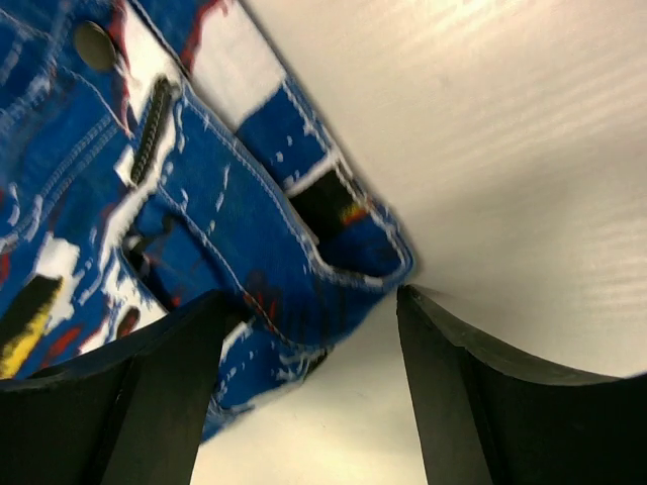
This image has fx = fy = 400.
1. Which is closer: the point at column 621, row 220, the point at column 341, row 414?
point at column 621, row 220
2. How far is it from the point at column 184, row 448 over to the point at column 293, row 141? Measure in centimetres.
10.5
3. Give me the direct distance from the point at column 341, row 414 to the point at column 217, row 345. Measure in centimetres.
8.7
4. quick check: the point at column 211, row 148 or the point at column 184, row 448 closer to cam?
point at column 184, row 448
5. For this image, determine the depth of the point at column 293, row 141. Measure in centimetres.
14.8
